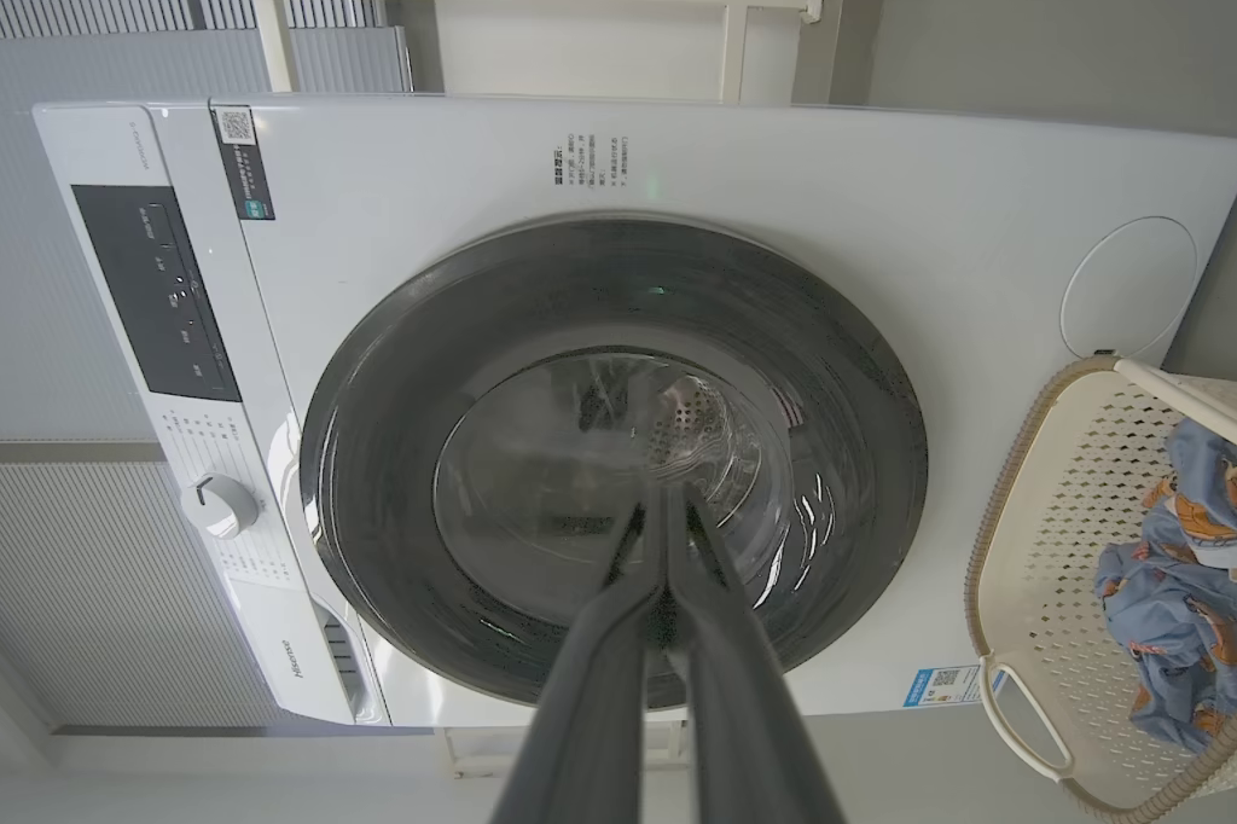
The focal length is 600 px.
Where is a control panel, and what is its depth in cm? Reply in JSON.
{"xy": [158, 292], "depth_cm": 38.9}
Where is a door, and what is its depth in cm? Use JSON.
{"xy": [382, 448], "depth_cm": 43.2}
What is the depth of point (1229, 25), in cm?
41.3
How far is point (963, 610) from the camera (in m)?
0.57
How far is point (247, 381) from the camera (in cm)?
42.0
